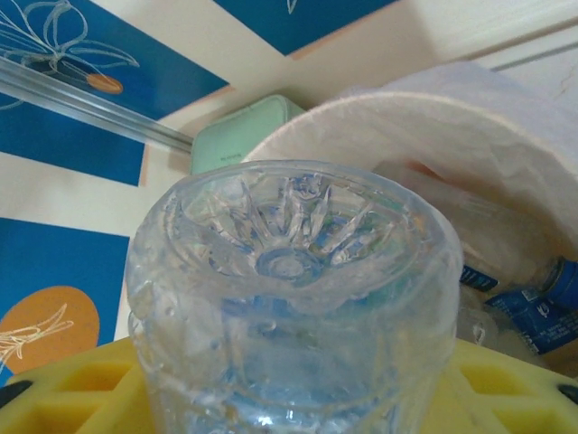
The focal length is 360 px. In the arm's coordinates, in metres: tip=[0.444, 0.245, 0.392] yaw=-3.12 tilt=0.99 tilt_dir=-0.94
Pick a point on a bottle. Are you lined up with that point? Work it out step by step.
Bottle: pixel (508, 255)
Spot straight below the gripper: (489, 332)
Error right in the picture ~ 0.018 m
Error up in the picture ~ 0.054 m
Picture right, in the arm's axes = (cos(yaw), sin(yaw)) = (cos(-3.12), sin(-3.12)) = (-1.000, -0.022)
Picture up, in the arm's axes = (-sin(yaw), cos(yaw)) = (0.022, -1.000)
Move = error right * picture right + error up * picture up = 0.018 * (-1.000, -0.022) + 0.054 * (0.022, -1.000) = (-0.017, -0.054) m
Goal = tip + move = (0.444, 0.245) + (-0.017, -0.054) = (0.427, 0.191) m
Distance to move = sqrt((-0.017)**2 + (-0.054)**2) = 0.057 m
Lined up (within 0.02 m)? 0.057 >= 0.02, so no
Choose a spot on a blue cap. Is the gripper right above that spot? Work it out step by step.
Blue cap: pixel (563, 294)
Spot straight below the gripper: (489, 332)
Error right in the picture ~ 0.045 m
Error up in the picture ~ 0.025 m
Picture right, in the arm's axes = (cos(yaw), sin(yaw)) = (cos(-3.12), sin(-3.12)) = (-1.000, -0.022)
Picture up, in the arm's axes = (-sin(yaw), cos(yaw)) = (0.022, -1.000)
Move = error right * picture right + error up * picture up = 0.045 * (-1.000, -0.022) + 0.025 * (0.022, -1.000) = (-0.044, -0.026) m
Goal = tip + move = (0.444, 0.245) + (-0.044, -0.026) = (0.400, 0.219) m
Distance to move = sqrt((-0.044)**2 + (-0.026)**2) = 0.051 m
Lined up (within 0.02 m)? 0.051 >= 0.02, so no
